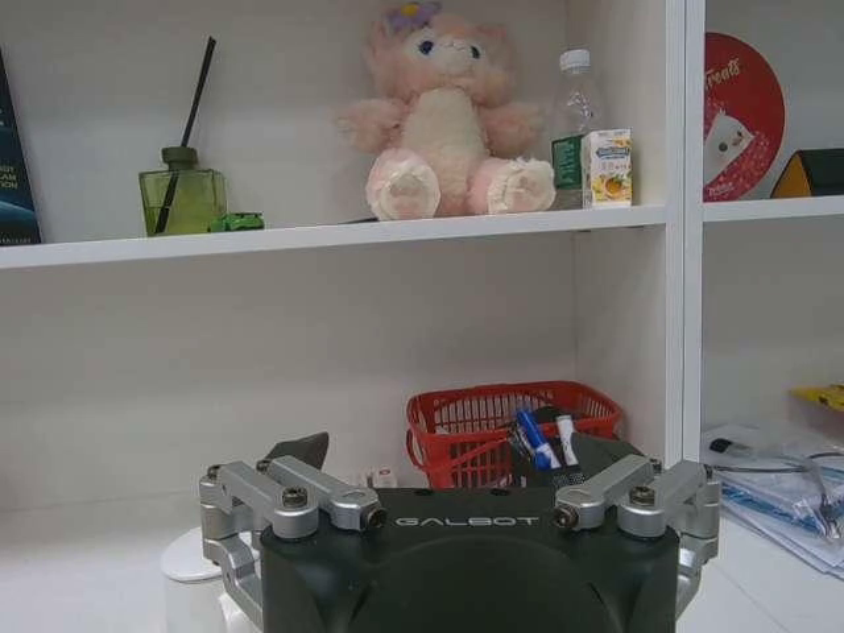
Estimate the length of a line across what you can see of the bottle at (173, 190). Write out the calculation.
Physical span ≈ 9.9 cm
Edges: (141, 193), (225, 186)
Span in the image = √((225 - 141)² + (193 - 186)²) = 84 px
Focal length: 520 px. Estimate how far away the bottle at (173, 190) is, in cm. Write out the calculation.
Distance = focal length · physical span / span in the image = 520 · 9.9 / 84 = 61.3 cm
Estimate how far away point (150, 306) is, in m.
0.692
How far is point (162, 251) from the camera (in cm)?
44.8
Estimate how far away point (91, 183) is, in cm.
65.9
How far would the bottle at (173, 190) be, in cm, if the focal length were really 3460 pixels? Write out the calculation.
Distance = focal length · physical span / span in the image = 3460 · 9.9 / 84 = 407.8 cm
